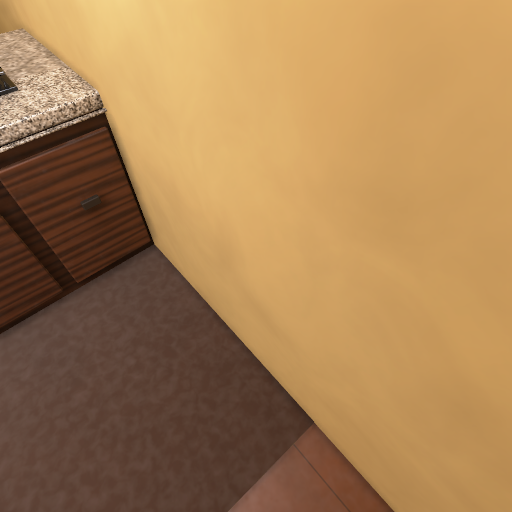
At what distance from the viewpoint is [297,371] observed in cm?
125.1

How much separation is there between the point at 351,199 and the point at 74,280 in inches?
65.15

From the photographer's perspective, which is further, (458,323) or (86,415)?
(86,415)

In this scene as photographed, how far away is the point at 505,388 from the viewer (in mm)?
528

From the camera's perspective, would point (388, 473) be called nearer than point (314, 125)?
No

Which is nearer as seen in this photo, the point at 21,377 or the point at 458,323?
the point at 458,323

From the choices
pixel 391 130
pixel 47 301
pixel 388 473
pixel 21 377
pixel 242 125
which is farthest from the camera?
pixel 47 301

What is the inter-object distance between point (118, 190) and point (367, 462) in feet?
4.883

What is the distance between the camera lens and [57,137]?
4.333ft

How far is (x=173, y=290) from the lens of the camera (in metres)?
1.828

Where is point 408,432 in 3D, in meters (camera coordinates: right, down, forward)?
(0.371, 0.429, 0.845)

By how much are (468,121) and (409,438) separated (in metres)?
0.784

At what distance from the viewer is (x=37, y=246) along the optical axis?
153.8 cm

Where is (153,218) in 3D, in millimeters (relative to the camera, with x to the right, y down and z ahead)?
(-503, -184, 1706)

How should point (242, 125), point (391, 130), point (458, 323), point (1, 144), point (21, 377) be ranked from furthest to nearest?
point (21, 377) > point (1, 144) > point (242, 125) > point (458, 323) > point (391, 130)

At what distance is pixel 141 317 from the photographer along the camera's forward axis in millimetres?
1733

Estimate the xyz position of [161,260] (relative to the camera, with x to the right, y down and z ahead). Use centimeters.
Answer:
(-53.0, 2.5, 195.1)

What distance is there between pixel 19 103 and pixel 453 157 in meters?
1.444

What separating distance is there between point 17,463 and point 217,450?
0.775 m

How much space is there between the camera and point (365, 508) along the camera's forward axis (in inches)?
49.48

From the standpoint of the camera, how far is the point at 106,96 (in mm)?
1259

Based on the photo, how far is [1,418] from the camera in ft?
4.761

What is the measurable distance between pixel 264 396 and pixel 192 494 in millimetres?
440
